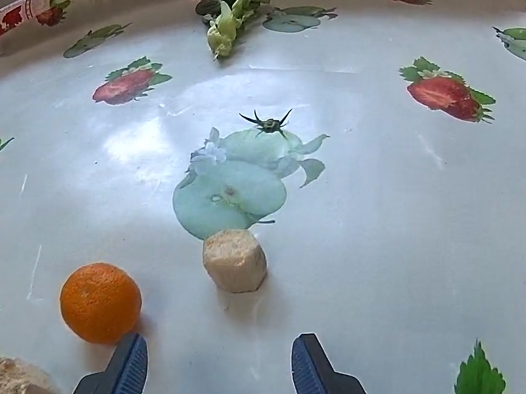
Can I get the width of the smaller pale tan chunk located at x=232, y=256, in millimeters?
About 26 mm.
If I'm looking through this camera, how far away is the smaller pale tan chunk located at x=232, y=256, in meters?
Estimated at 0.152 m.
